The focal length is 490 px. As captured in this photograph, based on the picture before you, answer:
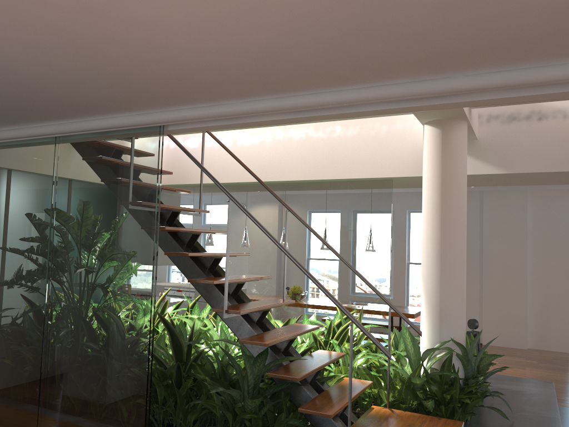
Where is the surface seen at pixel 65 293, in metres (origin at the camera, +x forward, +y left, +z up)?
(3.25, 1.44, -0.53)

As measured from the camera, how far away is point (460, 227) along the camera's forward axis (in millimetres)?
3669

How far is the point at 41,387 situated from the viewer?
328 cm

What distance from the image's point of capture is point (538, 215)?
8.35m

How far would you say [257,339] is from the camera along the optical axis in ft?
9.60

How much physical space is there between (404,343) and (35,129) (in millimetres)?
2991

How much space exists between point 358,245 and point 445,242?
1378mm

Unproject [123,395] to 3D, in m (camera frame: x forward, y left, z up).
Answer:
(2.97, 0.97, -1.10)

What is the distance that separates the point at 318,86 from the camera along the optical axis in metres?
2.36

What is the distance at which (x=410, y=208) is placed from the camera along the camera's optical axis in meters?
9.32

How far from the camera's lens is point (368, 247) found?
16.1 ft

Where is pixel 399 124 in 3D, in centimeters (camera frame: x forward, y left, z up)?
(470, -109, 85)

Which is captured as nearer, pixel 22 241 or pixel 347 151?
pixel 22 241

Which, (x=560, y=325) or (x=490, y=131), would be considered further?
(x=560, y=325)

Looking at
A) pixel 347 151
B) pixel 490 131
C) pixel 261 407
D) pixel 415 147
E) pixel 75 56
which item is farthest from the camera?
pixel 347 151

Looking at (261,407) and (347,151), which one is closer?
(261,407)

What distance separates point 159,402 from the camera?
10.6 feet

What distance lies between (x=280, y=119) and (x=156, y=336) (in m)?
2.84

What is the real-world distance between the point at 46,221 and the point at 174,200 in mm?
2672

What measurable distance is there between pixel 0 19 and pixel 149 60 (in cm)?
56

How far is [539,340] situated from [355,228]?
5173mm

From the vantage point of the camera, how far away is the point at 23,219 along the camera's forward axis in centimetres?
349

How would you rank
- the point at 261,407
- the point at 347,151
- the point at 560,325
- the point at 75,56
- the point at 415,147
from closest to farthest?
the point at 75,56 < the point at 261,407 < the point at 415,147 < the point at 347,151 < the point at 560,325
